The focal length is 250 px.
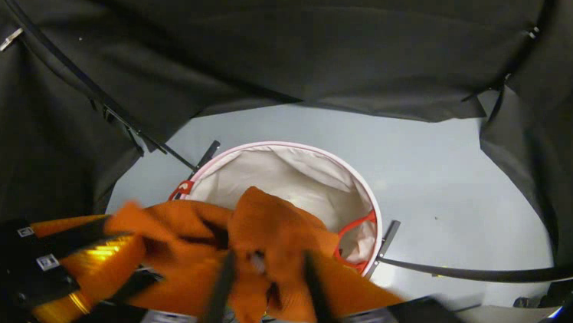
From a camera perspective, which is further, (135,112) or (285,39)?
(135,112)

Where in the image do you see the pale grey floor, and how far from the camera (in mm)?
[448, 186], 757 mm

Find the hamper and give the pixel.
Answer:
(310, 171)

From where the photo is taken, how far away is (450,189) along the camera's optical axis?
2.464ft

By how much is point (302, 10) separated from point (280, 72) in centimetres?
26.7

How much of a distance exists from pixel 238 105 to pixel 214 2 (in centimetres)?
54.7

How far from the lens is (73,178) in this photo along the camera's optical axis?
812 millimetres

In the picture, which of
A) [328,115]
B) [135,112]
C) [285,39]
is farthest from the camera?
[328,115]

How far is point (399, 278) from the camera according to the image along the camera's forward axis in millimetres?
639

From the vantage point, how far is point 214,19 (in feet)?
1.798

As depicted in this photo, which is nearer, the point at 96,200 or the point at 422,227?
the point at 422,227

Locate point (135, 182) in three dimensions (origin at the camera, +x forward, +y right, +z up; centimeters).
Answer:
(101.5, -71.7, -12.5)

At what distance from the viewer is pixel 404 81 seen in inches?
30.21

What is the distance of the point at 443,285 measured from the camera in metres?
0.587

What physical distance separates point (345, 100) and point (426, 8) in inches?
19.50

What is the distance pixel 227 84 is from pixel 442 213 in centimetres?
95.4

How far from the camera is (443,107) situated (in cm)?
84.8

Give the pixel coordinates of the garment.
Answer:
[272, 225]

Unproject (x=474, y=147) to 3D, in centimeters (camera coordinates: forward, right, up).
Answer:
(78.8, 77.9, 4.7)

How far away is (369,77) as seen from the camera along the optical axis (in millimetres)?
766
